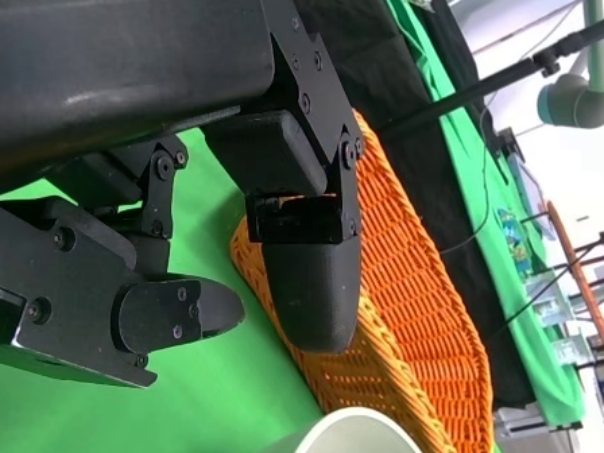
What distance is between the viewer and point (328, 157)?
0.12 metres

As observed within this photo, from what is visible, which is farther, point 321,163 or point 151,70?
point 321,163

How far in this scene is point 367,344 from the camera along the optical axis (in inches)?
12.69

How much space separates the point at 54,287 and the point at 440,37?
1099 millimetres

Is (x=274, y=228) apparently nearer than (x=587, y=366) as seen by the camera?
Yes

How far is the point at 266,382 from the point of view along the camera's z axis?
13.53 inches

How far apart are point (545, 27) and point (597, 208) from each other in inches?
25.58

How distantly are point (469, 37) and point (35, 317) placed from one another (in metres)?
1.79

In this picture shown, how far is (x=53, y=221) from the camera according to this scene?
88mm

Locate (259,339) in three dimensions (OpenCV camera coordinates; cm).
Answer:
(-2.9, 7.6, 35.5)

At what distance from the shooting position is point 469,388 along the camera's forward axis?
48.0cm

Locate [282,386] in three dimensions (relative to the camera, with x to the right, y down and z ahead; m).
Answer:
(-0.014, 0.109, 0.357)

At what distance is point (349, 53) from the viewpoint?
2.757 feet

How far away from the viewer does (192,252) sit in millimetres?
329

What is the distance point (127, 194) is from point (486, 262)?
86.3 centimetres

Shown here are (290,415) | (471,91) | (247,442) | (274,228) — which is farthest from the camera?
(471,91)

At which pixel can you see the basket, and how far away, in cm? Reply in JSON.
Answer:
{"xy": [413, 317], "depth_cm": 49.6}

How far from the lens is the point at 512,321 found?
934 millimetres
